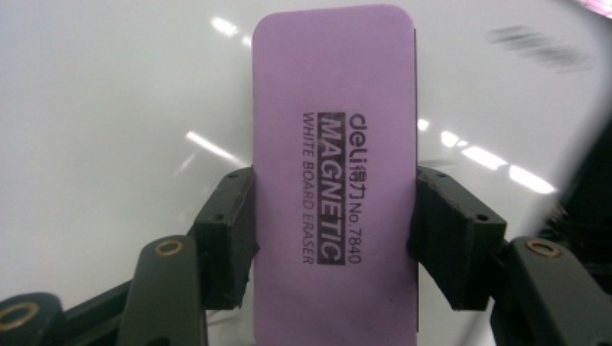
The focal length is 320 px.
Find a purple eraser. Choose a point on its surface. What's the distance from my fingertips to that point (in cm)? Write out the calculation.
Where the fingertips would meet: pixel (330, 191), depth ≈ 11.2 cm
Purple eraser: pixel (334, 81), depth ≈ 9.5 cm
Forward = object depth - fingertip depth = 9.5 - 11.2 = -1.7 cm
Right of the fingertips ≈ 0.0 cm
Down from the fingertips ≈ -3.4 cm
Distance = √(forward² + right² + down²) = √((-1.7)² + 0.0² + (-3.4)²) = 3.8 cm
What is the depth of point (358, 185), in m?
0.096
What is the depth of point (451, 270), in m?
0.076
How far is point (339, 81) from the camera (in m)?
0.095
